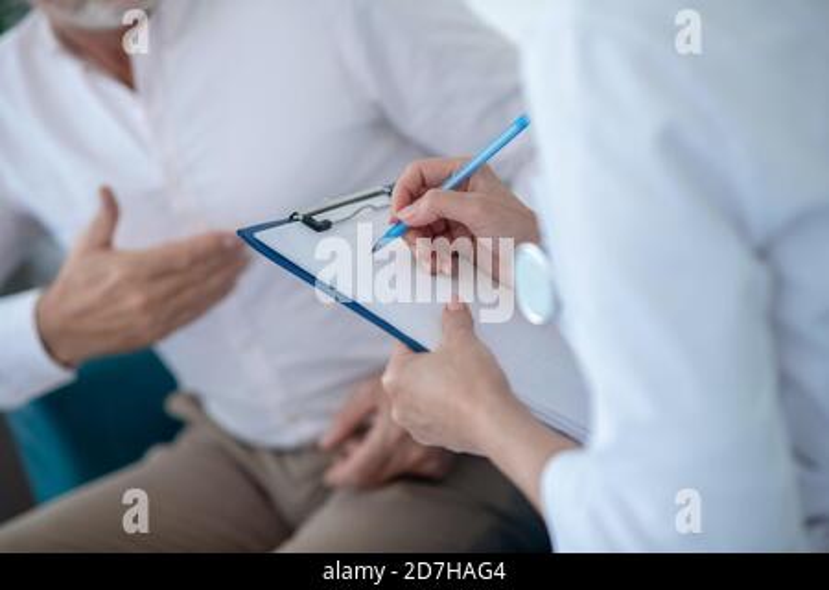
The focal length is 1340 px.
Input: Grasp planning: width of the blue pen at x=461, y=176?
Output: 0.9 cm
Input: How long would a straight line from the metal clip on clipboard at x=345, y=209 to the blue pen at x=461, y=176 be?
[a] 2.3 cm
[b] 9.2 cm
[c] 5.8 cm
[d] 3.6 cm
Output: b
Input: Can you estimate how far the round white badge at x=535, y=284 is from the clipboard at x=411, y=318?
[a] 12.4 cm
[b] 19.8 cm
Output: a
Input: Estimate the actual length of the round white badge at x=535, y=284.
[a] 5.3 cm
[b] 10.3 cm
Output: a
